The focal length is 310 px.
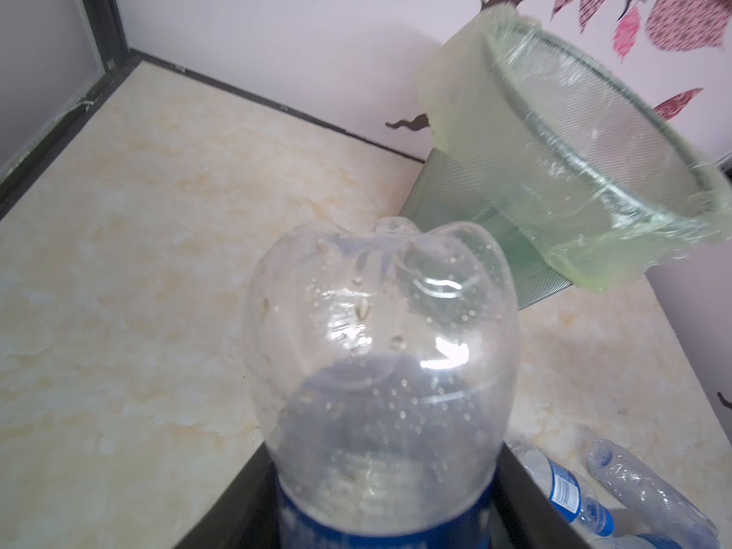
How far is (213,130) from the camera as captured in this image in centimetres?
47.1

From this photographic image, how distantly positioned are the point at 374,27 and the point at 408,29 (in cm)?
5.4

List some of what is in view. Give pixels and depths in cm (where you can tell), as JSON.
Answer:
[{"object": "blue label", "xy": [384, 544]}, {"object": "grey-green bin", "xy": [553, 157], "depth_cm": 20.6}]

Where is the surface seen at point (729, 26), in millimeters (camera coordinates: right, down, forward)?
(577, -367, 442)

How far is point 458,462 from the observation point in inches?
2.70

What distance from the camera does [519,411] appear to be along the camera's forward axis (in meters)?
0.424

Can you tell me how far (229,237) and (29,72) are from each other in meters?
0.307

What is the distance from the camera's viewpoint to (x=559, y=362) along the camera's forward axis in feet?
1.609

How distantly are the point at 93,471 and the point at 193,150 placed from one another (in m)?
0.361

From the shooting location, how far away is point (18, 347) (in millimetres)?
287

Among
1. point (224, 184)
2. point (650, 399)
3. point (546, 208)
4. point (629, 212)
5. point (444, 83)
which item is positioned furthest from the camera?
point (650, 399)

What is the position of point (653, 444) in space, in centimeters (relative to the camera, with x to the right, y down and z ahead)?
(45.6, 25.2, 47.8)

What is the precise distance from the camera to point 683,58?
484 millimetres

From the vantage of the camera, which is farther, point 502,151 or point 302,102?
point 302,102

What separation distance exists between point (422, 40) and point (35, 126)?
55.8 cm

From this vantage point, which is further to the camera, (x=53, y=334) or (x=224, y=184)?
(x=224, y=184)

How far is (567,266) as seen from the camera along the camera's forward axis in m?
0.260

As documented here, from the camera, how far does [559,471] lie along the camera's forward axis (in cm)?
34.4
